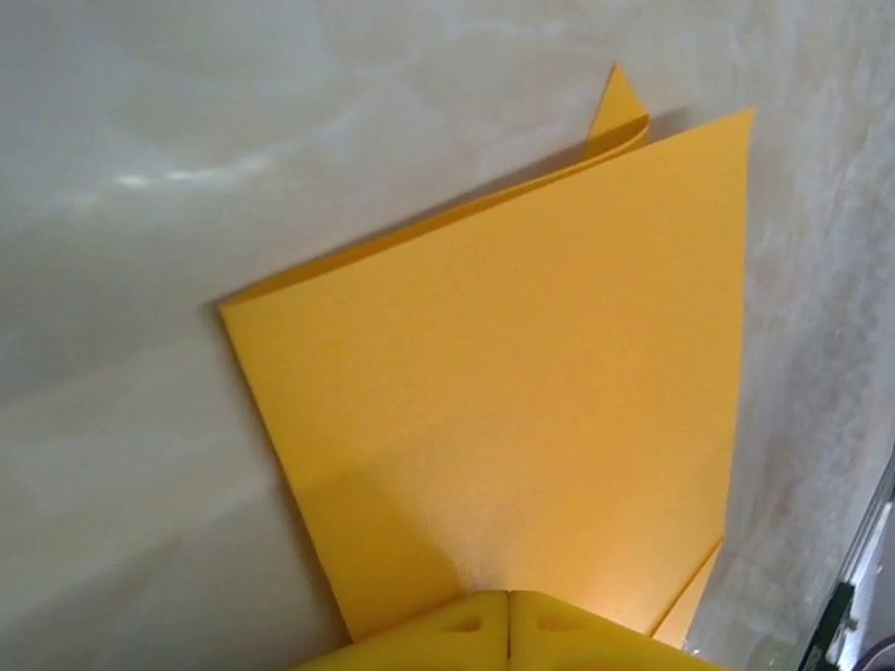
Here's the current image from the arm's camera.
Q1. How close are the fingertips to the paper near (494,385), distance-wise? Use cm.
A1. about 3.7 cm

